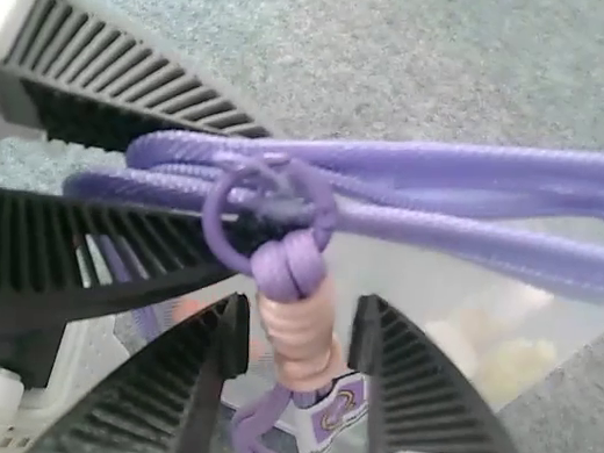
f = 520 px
depth margin the pouch wall located at (486, 354) over the point at (228, 186): 0.198 metres
the point at (507, 114) distance from lens: 0.392 metres
viewer distance to the point at (251, 237): 0.105 metres
camera-nearest of the point at (573, 22) and the point at (117, 386): The point at (117, 386)
